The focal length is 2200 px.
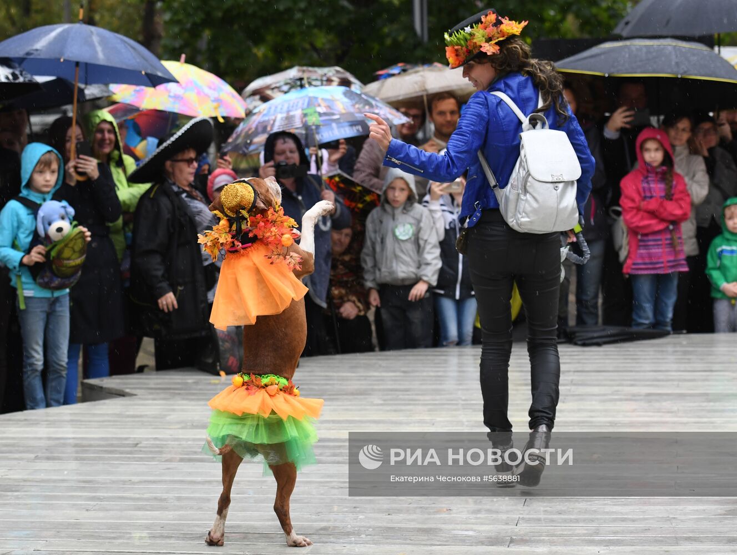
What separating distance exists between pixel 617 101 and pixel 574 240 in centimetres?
769

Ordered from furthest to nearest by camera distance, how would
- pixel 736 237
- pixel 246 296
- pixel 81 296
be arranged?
1. pixel 736 237
2. pixel 81 296
3. pixel 246 296

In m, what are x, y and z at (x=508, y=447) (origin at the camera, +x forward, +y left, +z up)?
(9.95, -0.63, -0.77)

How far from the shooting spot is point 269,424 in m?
8.26

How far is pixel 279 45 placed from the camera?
1094 inches

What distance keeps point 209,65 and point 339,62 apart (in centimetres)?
212

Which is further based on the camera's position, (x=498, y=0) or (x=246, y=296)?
(x=498, y=0)

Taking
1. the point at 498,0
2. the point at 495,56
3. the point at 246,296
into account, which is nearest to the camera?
the point at 246,296

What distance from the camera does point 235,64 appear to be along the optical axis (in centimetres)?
2659

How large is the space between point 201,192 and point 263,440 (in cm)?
875

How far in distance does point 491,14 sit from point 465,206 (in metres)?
0.90

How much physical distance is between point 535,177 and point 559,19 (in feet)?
62.3

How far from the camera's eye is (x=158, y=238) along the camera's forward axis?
15367 millimetres

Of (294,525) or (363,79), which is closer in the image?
(294,525)

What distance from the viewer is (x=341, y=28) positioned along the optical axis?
2709 centimetres

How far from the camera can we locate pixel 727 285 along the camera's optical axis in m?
18.5

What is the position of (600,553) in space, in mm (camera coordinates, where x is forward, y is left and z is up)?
(8148, -861, -1022)

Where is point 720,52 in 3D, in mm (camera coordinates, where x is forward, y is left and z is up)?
(21141, -3387, 2165)

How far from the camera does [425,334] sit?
1800cm

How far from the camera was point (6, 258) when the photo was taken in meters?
14.2

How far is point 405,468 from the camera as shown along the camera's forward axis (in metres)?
10.8

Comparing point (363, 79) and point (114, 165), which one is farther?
point (363, 79)

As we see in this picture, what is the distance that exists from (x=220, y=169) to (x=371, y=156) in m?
1.72
